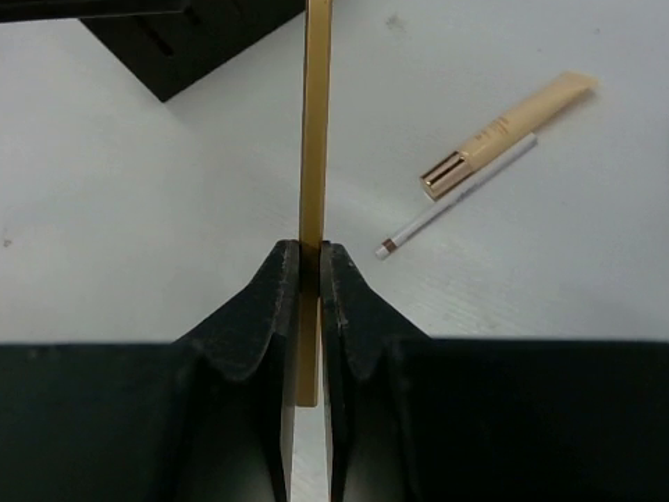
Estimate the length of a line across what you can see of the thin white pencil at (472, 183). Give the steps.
True size ≈ 12.5 cm
Edges: (376, 255), (534, 137)
Apparent size = √((534 − 376)² + (255 − 137)²) = 197 px
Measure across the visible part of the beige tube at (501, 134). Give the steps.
True size ≈ 12.7 cm
Edges: (425, 188), (585, 75)
Apparent size = √((585 − 425)² + (188 − 75)²) = 196 px
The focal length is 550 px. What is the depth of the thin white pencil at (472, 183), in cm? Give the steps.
Depth = focal length × true size ÷ apparent size = 550 × 12.5 ÷ 197 = 34.9 cm
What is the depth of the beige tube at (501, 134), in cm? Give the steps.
Depth = focal length × true size ÷ apparent size = 550 × 12.7 ÷ 196 = 35.6 cm
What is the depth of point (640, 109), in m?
0.339
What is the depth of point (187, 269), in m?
0.385
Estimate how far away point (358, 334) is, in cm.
8.3
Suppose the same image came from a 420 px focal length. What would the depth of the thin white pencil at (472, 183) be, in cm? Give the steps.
Depth = focal length × true size ÷ apparent size = 420 × 12.5 ÷ 197 = 26.6 cm
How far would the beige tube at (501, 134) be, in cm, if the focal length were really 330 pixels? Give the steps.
Depth = focal length × true size ÷ apparent size = 330 × 12.7 ÷ 196 = 21.4 cm
